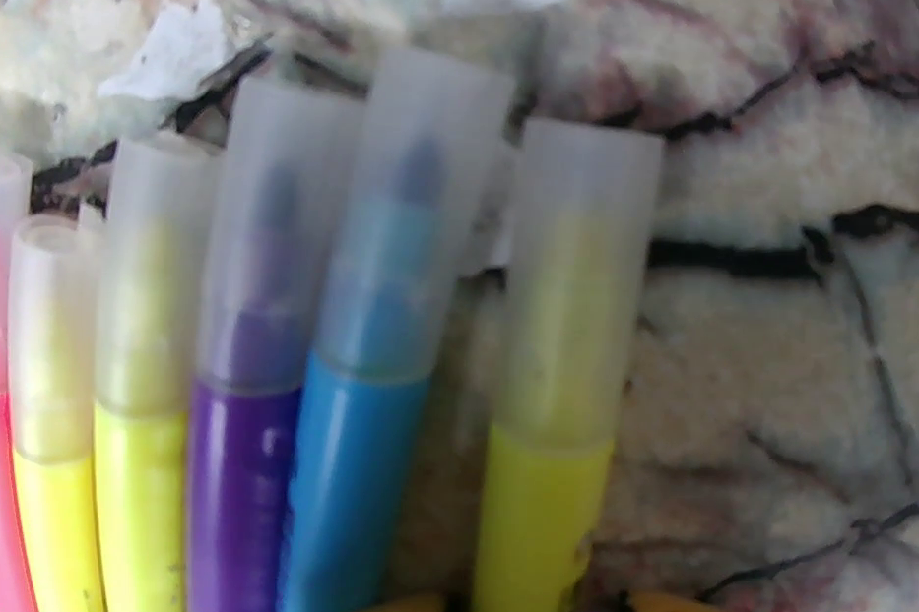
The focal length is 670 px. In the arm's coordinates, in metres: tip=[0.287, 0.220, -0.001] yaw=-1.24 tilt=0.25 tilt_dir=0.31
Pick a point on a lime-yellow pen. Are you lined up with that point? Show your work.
Lime-yellow pen: at (540, 508)
Spot straight below the gripper: (558, 567)
Offset right in the picture ~ -0.003 m
Offset up in the picture ~ 0.020 m
Picture right, in the arm's axes = (cos(yaw), sin(yaw)) = (cos(-1.24), sin(-1.24)) = (0.325, -0.946)
Picture up, in the arm's axes = (-sin(yaw), cos(yaw)) = (0.946, 0.325)
Move = offset right * picture right + offset up * picture up = -0.003 * (0.325, -0.946) + 0.020 * (0.946, 0.325) = (0.018, 0.009) m
Goal = tip + move = (0.287, 0.220) + (0.018, 0.009) = (0.305, 0.229) m
Distance to move = sqrt(0.018**2 + 0.009**2) = 0.02012 m
Lined up (within 0.02 m)? 0.02012 >= 0.02, so no
